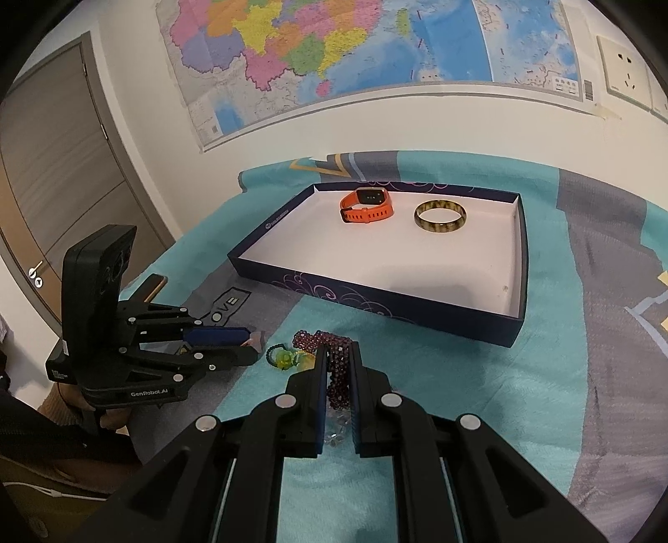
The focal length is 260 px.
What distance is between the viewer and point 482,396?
130 mm

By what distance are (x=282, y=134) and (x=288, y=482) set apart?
569 millimetres

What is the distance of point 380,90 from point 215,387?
44.1 cm

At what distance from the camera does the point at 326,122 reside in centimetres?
39.6

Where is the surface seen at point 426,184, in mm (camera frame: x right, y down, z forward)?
(112, -128, 281)

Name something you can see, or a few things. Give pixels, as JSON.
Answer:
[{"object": "purple bead bracelet", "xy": [330, 347]}]

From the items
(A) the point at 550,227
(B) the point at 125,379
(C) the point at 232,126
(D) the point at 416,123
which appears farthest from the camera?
(C) the point at 232,126

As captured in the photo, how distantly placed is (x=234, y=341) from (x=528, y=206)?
1.194 feet

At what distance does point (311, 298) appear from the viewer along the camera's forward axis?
238 mm

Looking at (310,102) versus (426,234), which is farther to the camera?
(310,102)

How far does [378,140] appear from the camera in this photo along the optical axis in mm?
374

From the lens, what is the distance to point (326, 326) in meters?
0.21

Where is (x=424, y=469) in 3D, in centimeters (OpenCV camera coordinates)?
(2.2, 4.5, 4.9)

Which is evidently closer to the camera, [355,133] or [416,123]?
[416,123]

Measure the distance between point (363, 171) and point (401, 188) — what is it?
0.441 ft

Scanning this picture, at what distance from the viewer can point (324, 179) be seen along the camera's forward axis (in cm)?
47.0

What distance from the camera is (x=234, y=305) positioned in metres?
0.26

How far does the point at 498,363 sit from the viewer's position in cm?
14.1
